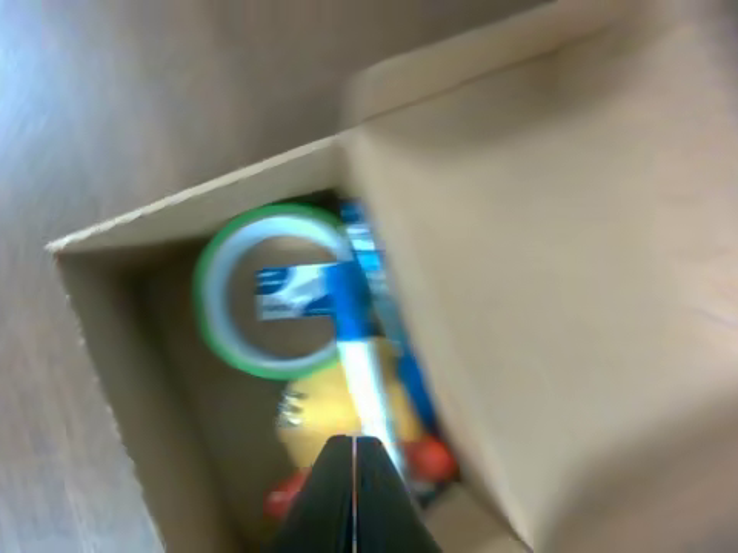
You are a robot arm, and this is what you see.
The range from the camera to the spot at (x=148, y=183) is 30.5 centimetres.
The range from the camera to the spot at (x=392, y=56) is 32.7 centimetres.
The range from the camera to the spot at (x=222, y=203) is 22.8 centimetres.
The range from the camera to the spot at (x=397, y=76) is 19.6 centimetres.
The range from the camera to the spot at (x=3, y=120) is 30.1 centimetres.
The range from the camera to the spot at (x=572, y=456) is 21.2 centimetres.
